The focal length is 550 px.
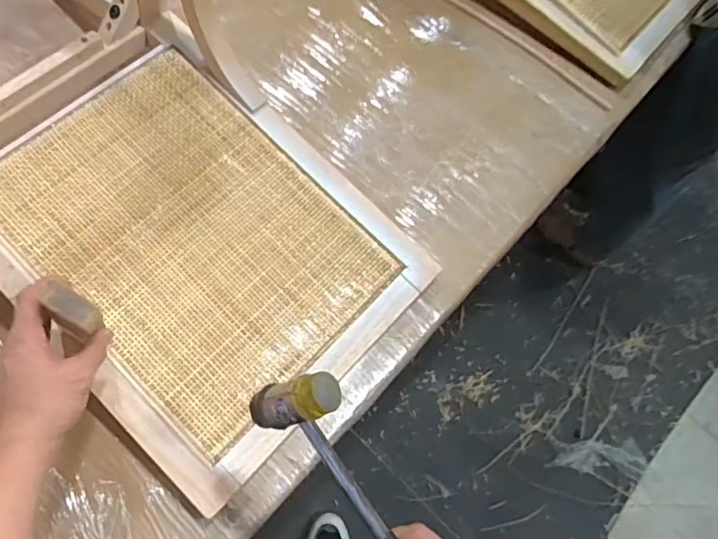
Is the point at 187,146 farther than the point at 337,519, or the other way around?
the point at 337,519

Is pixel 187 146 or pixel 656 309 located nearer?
pixel 187 146

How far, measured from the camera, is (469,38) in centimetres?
95.6

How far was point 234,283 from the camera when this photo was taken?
2.159ft

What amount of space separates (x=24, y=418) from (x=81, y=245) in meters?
0.261

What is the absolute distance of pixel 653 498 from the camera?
1.467m

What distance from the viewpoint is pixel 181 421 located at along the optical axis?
0.586 metres

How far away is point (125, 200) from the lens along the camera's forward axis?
0.645 meters

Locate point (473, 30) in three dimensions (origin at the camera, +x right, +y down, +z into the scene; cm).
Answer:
(17.6, -39.0, 95.1)

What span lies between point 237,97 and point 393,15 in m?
0.376

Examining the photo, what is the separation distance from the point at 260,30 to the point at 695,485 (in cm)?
146.9

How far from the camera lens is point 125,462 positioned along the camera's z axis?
0.587m

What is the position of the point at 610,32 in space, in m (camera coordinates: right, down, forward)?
(0.388, -0.379, 0.971)

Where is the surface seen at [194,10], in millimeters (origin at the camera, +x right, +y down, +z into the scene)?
(-213, -329, 676)

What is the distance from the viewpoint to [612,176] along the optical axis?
1.517 metres

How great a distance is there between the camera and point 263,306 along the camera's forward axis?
664mm

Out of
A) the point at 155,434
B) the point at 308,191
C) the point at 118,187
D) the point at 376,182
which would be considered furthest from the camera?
the point at 376,182

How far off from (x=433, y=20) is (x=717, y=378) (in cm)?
128.0

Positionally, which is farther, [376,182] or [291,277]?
[376,182]

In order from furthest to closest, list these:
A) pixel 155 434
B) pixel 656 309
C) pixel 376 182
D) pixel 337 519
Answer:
1. pixel 656 309
2. pixel 337 519
3. pixel 376 182
4. pixel 155 434

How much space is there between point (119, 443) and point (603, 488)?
126.8cm

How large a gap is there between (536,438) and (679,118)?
791mm

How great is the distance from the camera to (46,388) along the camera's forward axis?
0.421 meters
